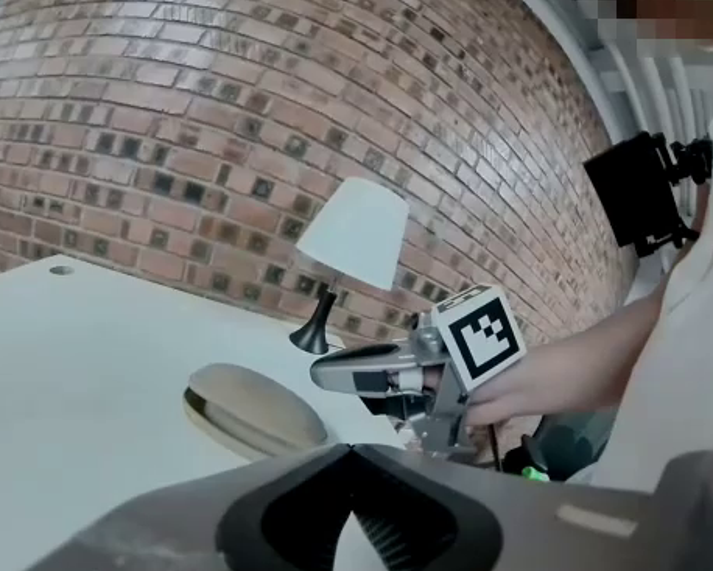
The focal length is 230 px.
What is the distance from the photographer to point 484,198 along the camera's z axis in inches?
28.61

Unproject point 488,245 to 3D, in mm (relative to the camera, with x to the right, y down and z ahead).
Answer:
(461, -151, 783)

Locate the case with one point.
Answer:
(251, 408)

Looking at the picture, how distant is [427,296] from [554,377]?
573mm

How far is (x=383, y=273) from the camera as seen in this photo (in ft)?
1.530

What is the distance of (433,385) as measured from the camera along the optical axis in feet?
0.605

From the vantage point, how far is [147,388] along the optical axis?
214mm

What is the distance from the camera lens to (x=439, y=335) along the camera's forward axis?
18.1 centimetres

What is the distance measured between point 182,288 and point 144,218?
190mm

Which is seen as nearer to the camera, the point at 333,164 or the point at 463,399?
the point at 463,399

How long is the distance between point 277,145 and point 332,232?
27.1 cm

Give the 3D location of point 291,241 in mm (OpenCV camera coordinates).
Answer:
(-155, -108, 559)

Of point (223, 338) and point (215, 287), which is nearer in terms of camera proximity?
point (223, 338)

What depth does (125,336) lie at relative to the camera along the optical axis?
0.264 metres

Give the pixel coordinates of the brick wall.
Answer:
(198, 109)

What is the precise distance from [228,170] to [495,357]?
586 mm

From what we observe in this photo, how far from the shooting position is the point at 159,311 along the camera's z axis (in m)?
0.364

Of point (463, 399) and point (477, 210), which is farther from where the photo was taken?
point (477, 210)

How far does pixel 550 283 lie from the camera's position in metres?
1.011
